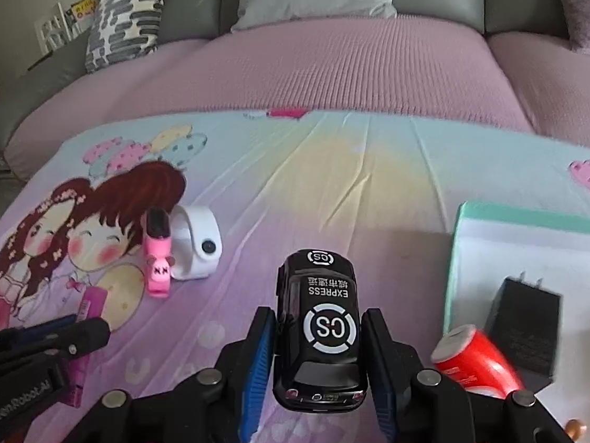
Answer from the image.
(1) How is the toy car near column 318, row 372 positioned relative to the camera? Give its x, y, z in centimetres, where the axes are x right, y up, z backward.
Solution: [0.1, -4.4, -9.5]
